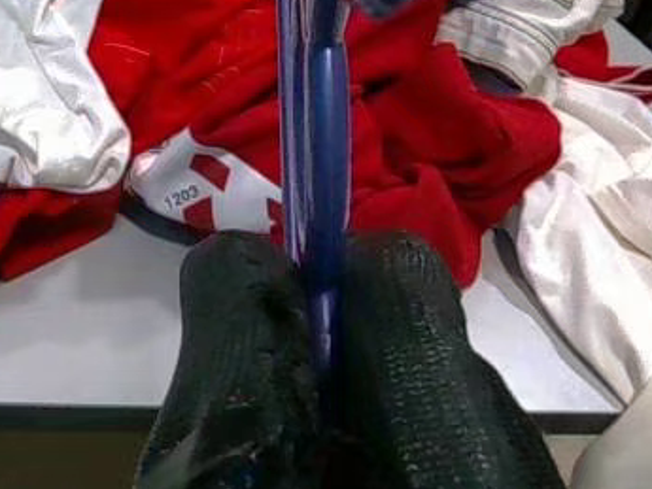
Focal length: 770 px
Input: In this image, which is closer: pixel x=25, y=138 or pixel x=189, y=95?
Output: pixel x=25, y=138
Input: In this image, which is closer: pixel x=12, y=12 or pixel x=526, y=82?
Output: pixel x=12, y=12
Input: Can you tell how far pixel x=263, y=219 is from the camera in centimetres? Just the number.
Output: 32.6
